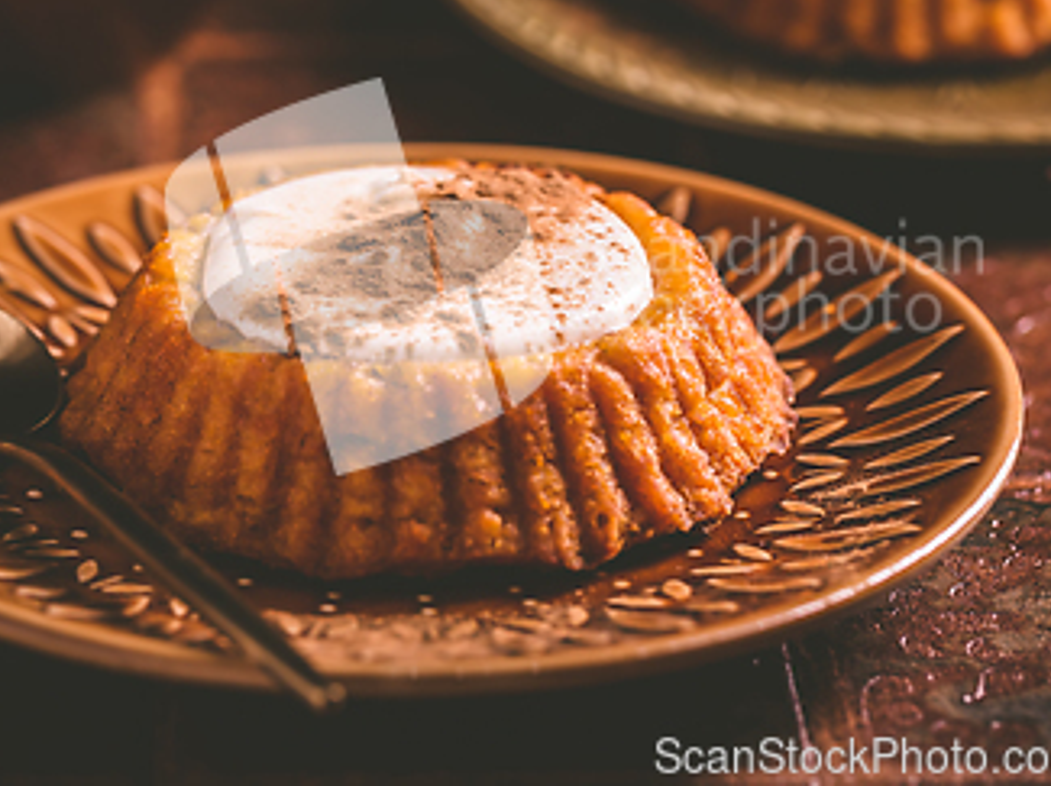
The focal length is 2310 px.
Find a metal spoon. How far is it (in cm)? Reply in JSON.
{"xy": [1, 415], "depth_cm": 34.4}
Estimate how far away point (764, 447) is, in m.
0.35
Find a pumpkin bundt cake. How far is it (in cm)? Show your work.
Location: (425, 386)
Edge pixels: (75, 380), (780, 373)
Size in pixels = sqrt((780 - 75)**2 + (380 - 373)**2) = 705 px
Physical size ~ 10.2 cm
Depth = focal length * physical size / size in pixels = 2310 * 10.2 / 705 = 33.4 cm
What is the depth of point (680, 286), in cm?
35.3
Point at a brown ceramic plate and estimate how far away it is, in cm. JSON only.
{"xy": [434, 632], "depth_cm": 30.1}
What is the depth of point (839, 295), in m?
0.38
